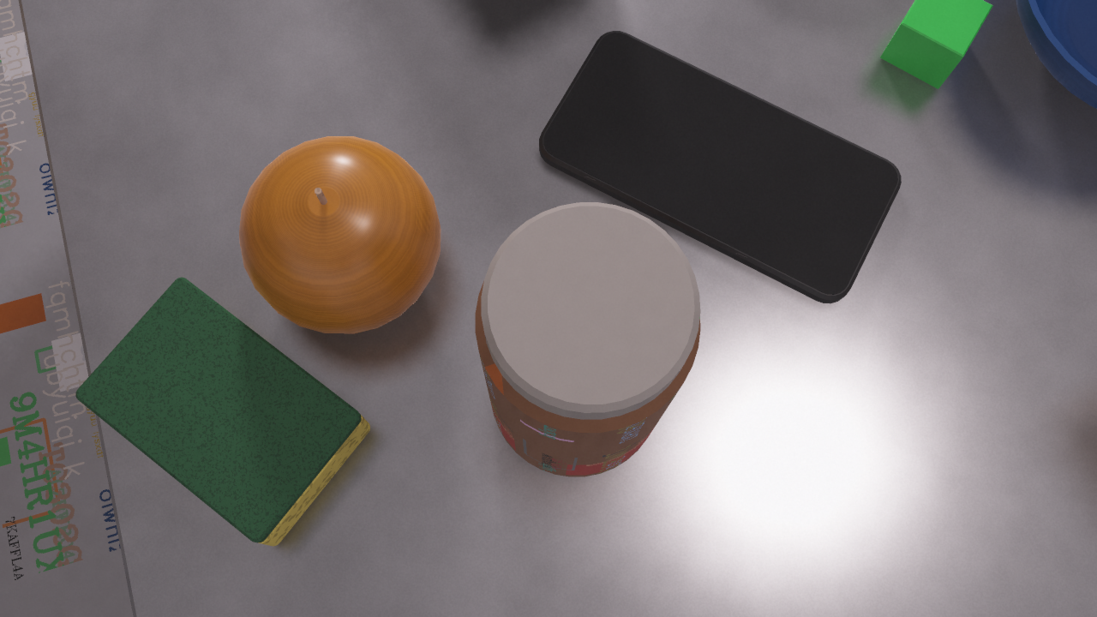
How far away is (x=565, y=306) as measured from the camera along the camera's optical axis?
29.7cm

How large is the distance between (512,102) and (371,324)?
0.427ft

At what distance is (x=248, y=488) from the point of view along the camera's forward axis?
0.39 metres

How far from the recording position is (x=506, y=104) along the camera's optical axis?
1.523ft

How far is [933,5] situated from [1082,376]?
170 mm

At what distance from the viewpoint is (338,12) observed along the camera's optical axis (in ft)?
1.56

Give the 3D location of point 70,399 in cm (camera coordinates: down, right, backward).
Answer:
(10.0, -52.4, -113.3)

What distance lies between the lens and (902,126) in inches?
18.23

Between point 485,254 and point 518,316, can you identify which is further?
point 485,254

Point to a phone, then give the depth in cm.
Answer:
[722,165], 44.8 cm

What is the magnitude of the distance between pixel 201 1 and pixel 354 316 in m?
0.19

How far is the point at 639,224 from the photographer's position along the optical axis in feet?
1.00

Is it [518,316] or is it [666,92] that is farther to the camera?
[666,92]

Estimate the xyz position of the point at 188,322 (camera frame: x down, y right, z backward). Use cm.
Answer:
(0.6, -14.1, -40.5)

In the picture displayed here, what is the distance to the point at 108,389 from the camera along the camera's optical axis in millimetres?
397

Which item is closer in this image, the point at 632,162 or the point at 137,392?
the point at 137,392

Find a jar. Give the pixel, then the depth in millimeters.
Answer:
(585, 335), 295 millimeters

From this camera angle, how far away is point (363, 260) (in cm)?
37.5

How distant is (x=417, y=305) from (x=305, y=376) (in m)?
0.06
